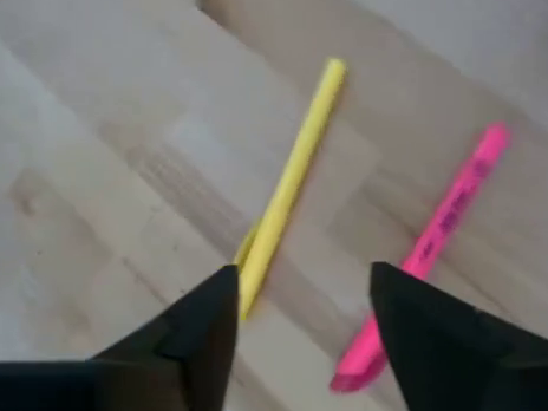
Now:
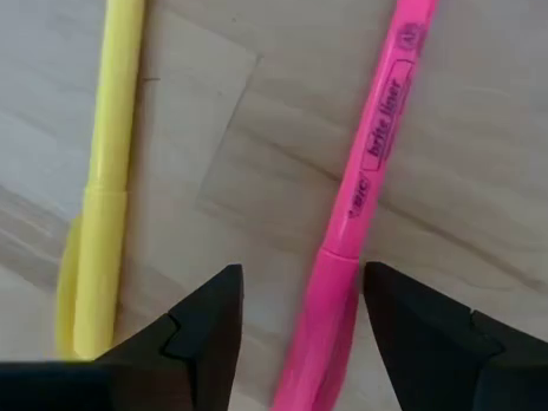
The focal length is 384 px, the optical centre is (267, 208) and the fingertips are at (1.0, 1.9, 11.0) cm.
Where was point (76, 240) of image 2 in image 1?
[250, 233]
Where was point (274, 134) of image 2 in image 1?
[384, 200]
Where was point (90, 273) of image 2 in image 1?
[257, 254]
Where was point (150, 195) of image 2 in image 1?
[301, 218]
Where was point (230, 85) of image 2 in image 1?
[364, 167]
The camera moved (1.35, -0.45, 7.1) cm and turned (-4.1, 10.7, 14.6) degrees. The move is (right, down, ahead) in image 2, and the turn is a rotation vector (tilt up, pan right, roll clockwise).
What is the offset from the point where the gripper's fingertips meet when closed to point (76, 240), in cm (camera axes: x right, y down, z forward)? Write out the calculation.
In image 1: (250, 233)
Lens distortion: small
Without the rotation = (250, 233) rotated by (4.1, -10.7, -14.6) degrees = (181, 219)
Disparity in x = 181 − 76 = 105 px
Pixels from centre = 181 − 267 = -86 px
Depth = (focal length × move right − pixels from centre × move ahead) ÷ disparity = (384 × 1.35 − (-86) × 7.1) ÷ 105 = (518.4 − (-610.6)) ÷ 105 = 1129 ÷ 105 = 10.8 cm
Right of the camera = (x − centre x) × depth ÷ focal length = (76 − 267) × 10.8 ÷ 384 = -5.4 cm
Down from the camera = (y − centre y) × depth ÷ focal length = (240 − 208) × 10.8 ÷ 384 = 0.9 cm
From the fingertips = (right, down, depth) − fingertips = (-5.4, 0.9, 10.8) − (1.0, 1.9, 11.0) = (-6.4, -1.0, -0.2) cm
Between the fingers? no
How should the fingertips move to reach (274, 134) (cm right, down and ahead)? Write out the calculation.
In image 1: (384, 200)
Lens distortion: small
Without the rotation = (384, 200) rotated by (4.1, -10.7, -14.6) degrees = (301, 154)
Disparity in x = 301 − 274 = 27 px
Pixels from centre = 301 − 267 = 34 px
Depth = (focal length × move right − pixels from centre × move ahead) ÷ disparity = (384 × 1.35 − 34 × 7.1) ÷ 27 = (518.4 − 241.4) ÷ 27 = 277 ÷ 27 = 10.3 cm
Right of the camera = (x − centre x) × depth ÷ focal length = (274 − 267) × 10.3 ÷ 384 = 0.2 cm
Down from the camera = (y − centre y) × depth ÷ focal length = (134 − 208) × 10.3 ÷ 384 = -2.0 cm
From the fingertips = (right, down, depth) − fingertips = (0.2, -2.0, 10.3) − (1.0, 1.9, 11.0) = (-0.8, -3.9, -0.7) cm
Between the fingers? no
